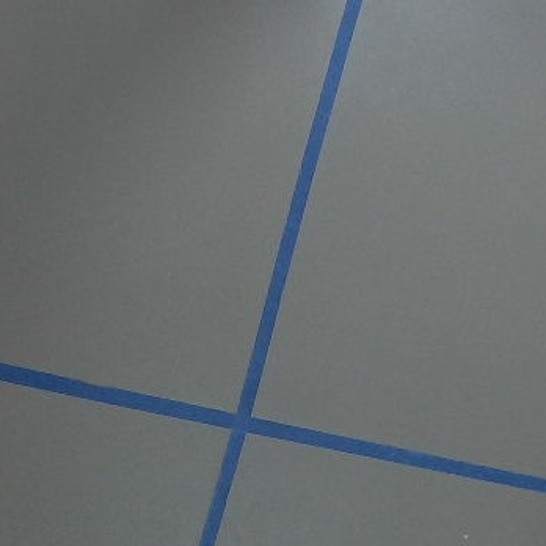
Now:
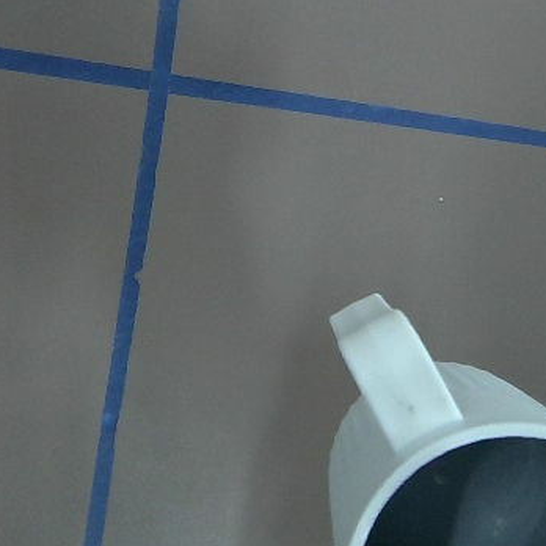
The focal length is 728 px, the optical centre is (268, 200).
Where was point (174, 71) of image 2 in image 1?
[254, 415]
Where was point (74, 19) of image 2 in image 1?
[183, 371]
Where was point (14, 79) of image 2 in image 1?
[130, 415]
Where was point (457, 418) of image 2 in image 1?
out of view
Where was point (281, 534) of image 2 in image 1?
out of view
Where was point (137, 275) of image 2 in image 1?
out of view
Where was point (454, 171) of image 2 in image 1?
[479, 512]
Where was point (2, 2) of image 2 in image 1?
[132, 356]
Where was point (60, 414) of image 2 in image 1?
out of view
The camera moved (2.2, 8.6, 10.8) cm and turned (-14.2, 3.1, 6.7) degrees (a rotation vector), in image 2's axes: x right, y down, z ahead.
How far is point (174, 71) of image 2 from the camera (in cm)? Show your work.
Match in image 1: (254, 415)
Lens distortion: small
Corrected for the turn = (254, 415) rotated by (14.2, -3.1, -6.7) degrees = (230, 232)
Disparity in y = 232 - 71 = 161 px
Pixels from centre = 232 - 200 = 32 px
Depth = (focal length · move down - pixels from centre · move ahead) / disparity = (728 · 8.6 - 32 · 10.8) / 161 = (6260.8 - 345.6) / 161 = 5915.2 / 161 = 36.7 cm
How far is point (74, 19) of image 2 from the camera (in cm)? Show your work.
Match in image 1: (183, 371)
Lens distortion: small
Corrected for the turn = (183, 371) rotated by (14.2, -3.1, -6.7) degrees = (155, 199)
Disparity in y = 199 - 19 = 180 px
Pixels from centre = 199 - 200 = -1 px
Depth = (focal length · move down - pixels from centre · move ahead) / disparity = (728 · 8.6 - (-1) · 10.8) / 180 = (6260.8 - (-10.8)) / 180 = 6271.6 / 180 = 34.8 cm
